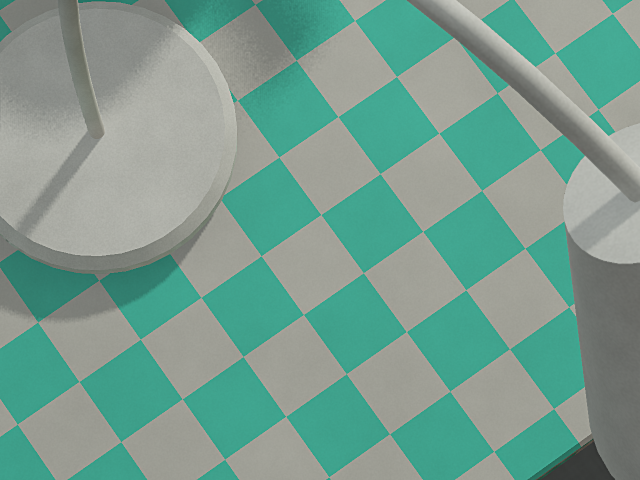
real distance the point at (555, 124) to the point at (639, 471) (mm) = 109
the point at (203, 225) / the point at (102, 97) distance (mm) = 70
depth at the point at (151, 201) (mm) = 993
